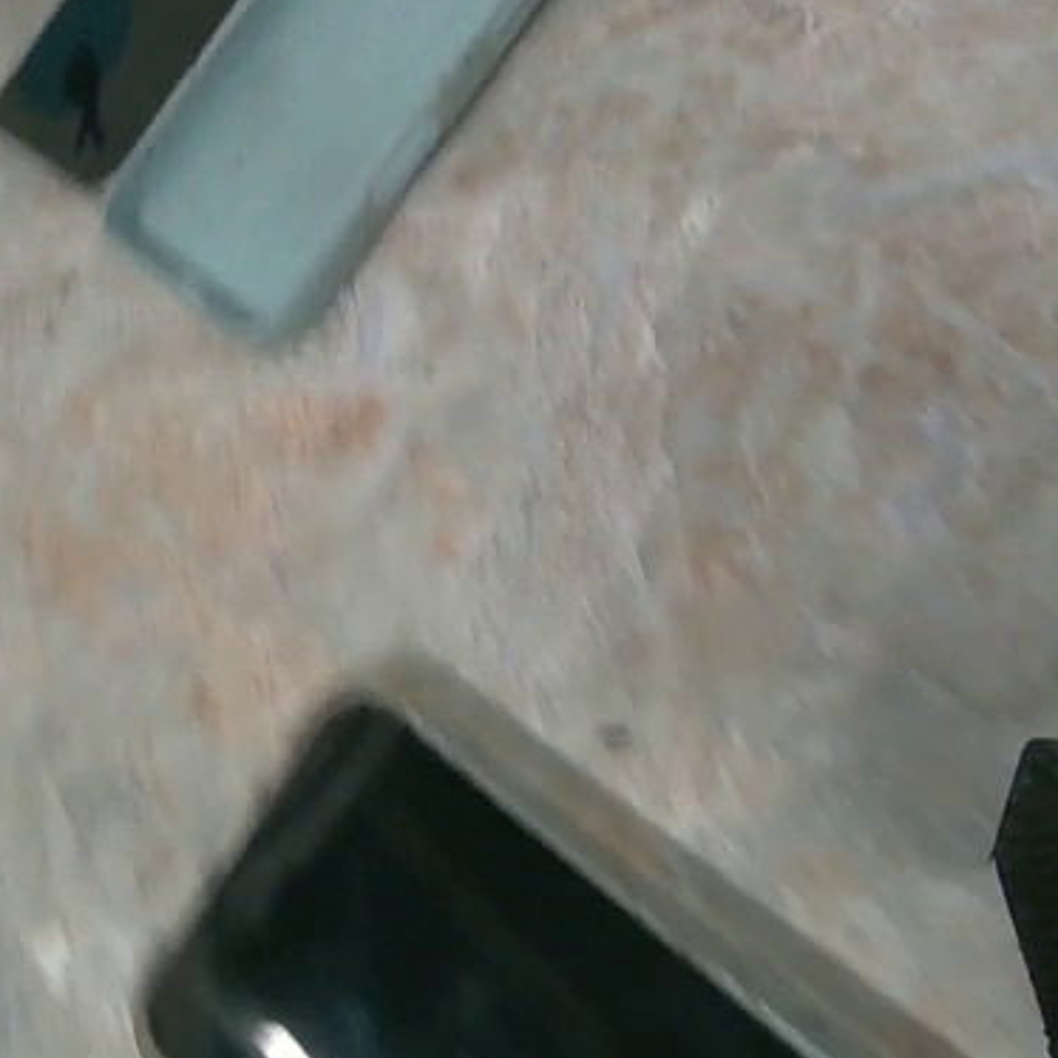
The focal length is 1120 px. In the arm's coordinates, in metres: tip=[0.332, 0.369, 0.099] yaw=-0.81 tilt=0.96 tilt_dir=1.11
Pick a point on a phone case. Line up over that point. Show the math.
Phone case: at (270, 177)
Where the gripper would land: (743, 846)
Offset right in the image ≈ -0.096 m
Offset up in the image ≈ 0.149 m
Image right, in the arm's axes = (cos(yaw), sin(yaw)) = (cos(-0.81), sin(-0.81)) = (0.689, -0.724)
Image up, in the arm's axes = (-sin(yaw), cos(yaw)) = (0.724, 0.689)
Move = offset right × image right + offset up × image up = -0.096 × (0.689, -0.724) + 0.149 × (0.724, 0.689) = (0.042, 0.172) m
Target = tip + move = (0.332, 0.369) + (0.042, 0.172) = (0.374, 0.541) m
Length of the move = √(0.042² + 0.172²) = 0.177 m
Lined up before the move (within 0.02 m)? 0.177 ≥ 0.02, so no
